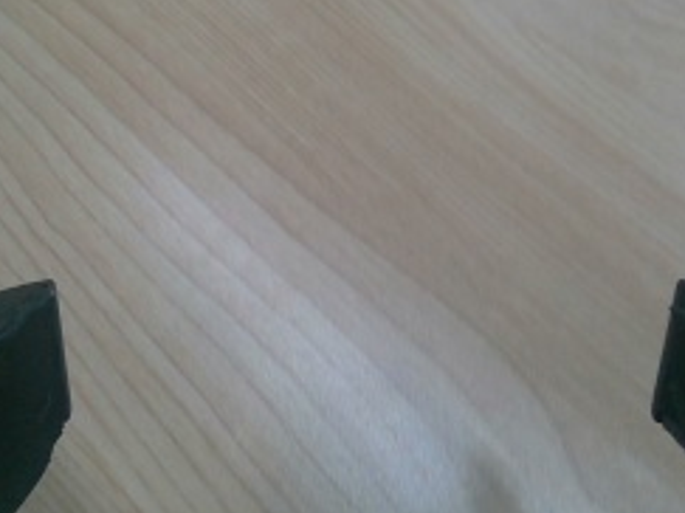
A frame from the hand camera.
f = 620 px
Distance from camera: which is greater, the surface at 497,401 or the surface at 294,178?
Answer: The surface at 294,178
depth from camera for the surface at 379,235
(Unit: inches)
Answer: 6.5 inches
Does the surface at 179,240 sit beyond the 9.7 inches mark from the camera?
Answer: No
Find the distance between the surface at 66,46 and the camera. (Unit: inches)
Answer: 7.6 inches
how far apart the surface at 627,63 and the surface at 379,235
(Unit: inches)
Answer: 4.2 inches
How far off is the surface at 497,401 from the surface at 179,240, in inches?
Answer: 3.5 inches
